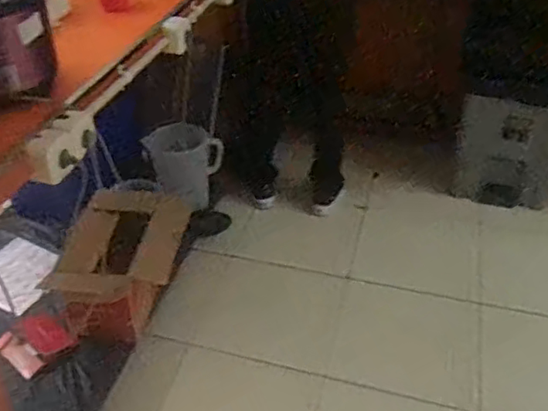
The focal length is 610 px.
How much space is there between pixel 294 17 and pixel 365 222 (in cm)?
74.8

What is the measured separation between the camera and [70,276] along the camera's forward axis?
163.4 cm

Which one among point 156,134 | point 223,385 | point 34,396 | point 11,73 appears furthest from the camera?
point 156,134

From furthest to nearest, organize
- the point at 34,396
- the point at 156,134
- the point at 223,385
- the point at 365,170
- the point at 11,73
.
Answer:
1. the point at 365,170
2. the point at 156,134
3. the point at 223,385
4. the point at 34,396
5. the point at 11,73

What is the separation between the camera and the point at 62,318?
5.275 ft

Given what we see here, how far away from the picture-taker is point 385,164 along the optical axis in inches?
82.34

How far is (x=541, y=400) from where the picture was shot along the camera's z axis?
1.705 meters

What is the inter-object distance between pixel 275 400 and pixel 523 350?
2.206 feet

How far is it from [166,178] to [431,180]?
2.852ft

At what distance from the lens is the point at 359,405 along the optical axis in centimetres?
168.0

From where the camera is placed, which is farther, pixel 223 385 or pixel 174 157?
pixel 174 157

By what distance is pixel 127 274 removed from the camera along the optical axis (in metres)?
1.670

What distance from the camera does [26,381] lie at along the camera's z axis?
59.98 inches

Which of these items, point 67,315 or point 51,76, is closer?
point 51,76

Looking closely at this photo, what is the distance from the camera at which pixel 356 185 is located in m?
2.183

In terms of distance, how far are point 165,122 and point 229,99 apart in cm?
29.7

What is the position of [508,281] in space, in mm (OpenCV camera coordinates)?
(690, 223, 1891)

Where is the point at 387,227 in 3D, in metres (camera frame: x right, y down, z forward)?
(0.386, 0.074, 2.142)

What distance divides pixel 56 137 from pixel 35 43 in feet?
0.666

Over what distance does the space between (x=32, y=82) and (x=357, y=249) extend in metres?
1.358

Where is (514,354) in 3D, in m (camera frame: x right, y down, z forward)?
(0.642, 0.400, 1.724)

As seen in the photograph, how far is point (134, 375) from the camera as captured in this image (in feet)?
5.301

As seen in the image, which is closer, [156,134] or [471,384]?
[471,384]
